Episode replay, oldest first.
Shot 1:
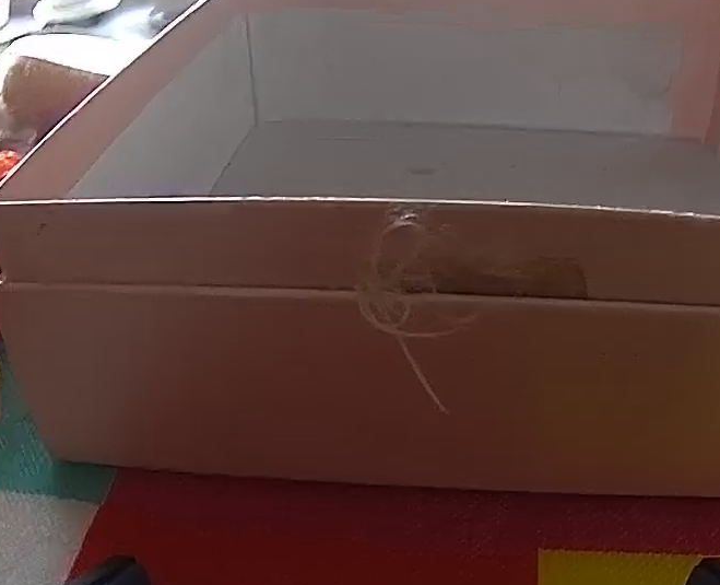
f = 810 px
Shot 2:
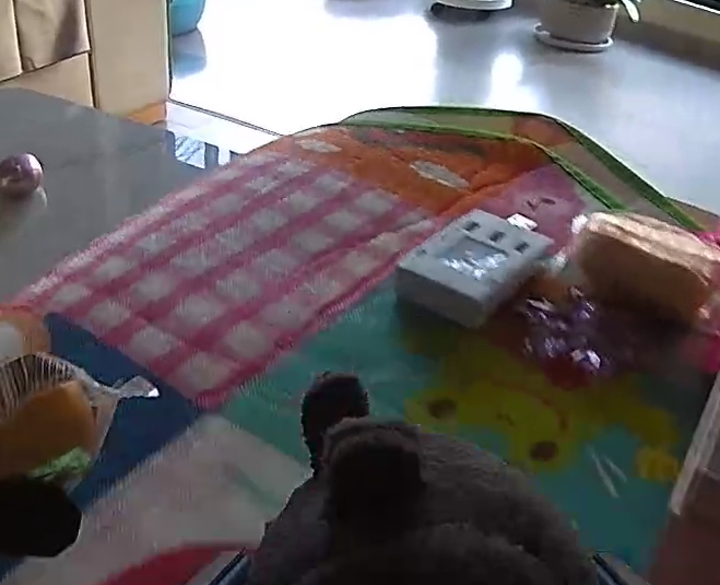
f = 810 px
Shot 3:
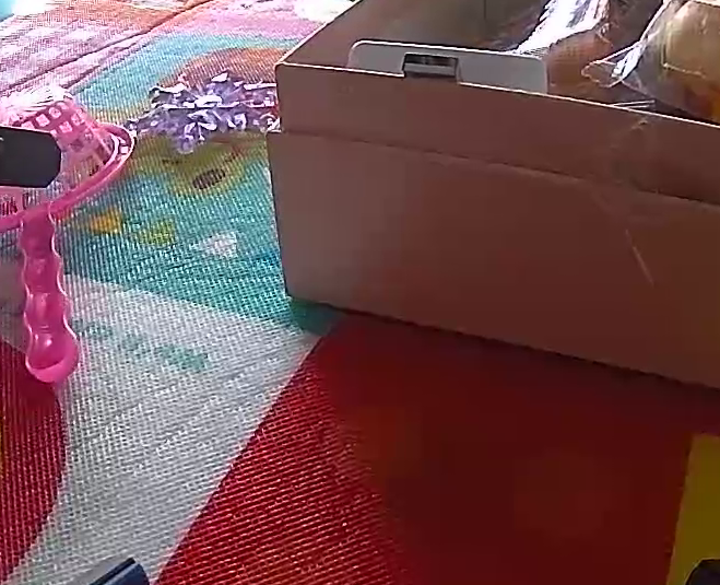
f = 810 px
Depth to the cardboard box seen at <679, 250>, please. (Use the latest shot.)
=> The camera is 17.4 cm from the cardboard box seen at <679, 250>.
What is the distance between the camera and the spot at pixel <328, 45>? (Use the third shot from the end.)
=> Somewhere near 31.0 cm.
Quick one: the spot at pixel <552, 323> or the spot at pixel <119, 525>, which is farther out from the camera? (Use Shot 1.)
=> The spot at pixel <119, 525> sits farther back.
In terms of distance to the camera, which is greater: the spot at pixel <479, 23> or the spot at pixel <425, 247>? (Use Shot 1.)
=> The spot at pixel <479, 23>, I'd say.
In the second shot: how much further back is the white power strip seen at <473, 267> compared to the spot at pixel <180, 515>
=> Depth difference is 10.8 cm.
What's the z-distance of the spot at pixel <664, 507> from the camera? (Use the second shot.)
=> About 29.0 cm from the camera.
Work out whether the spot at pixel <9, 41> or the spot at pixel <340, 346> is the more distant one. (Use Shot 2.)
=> That's the spot at pixel <9, 41>.
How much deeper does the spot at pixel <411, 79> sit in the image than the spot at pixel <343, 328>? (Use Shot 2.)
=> My estimate is 194.3 cm.
